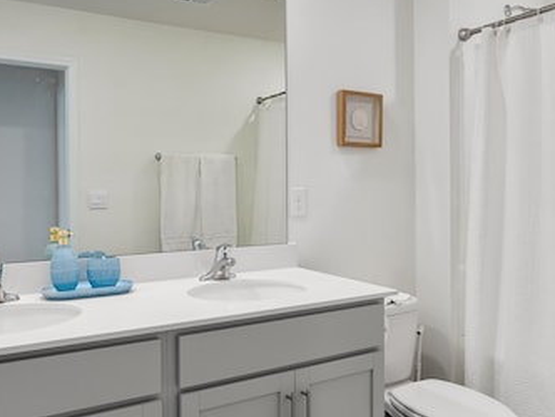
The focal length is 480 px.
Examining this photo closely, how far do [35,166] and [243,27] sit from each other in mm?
999

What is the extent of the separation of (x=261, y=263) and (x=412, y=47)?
1389mm

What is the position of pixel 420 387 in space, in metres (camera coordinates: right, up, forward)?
(0.56, -0.71, 1.99)

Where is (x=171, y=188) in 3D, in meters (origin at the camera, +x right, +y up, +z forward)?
(-0.42, 0.08, 1.82)

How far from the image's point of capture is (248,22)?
197 centimetres

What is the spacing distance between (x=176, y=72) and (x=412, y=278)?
1575 millimetres

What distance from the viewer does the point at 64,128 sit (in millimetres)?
1588

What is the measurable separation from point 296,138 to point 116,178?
804 millimetres

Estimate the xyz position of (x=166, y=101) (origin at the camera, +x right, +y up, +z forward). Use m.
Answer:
(-0.43, 0.41, 1.80)

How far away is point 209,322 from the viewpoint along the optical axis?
127 cm

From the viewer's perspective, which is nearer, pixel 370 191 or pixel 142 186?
pixel 142 186

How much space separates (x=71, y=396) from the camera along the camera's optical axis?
108 cm

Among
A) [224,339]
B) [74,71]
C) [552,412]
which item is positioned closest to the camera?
[224,339]

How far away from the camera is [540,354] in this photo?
2132 mm

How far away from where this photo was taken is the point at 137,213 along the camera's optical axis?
173 centimetres

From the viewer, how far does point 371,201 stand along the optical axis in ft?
7.75

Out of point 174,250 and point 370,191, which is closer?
point 174,250

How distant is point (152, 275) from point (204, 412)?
0.62m

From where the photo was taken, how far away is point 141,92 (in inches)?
68.5

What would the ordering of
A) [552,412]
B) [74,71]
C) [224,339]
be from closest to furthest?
[224,339]
[74,71]
[552,412]

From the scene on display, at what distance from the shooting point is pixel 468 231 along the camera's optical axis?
7.59 feet

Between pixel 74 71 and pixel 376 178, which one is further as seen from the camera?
pixel 376 178

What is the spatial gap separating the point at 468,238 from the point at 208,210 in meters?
1.24
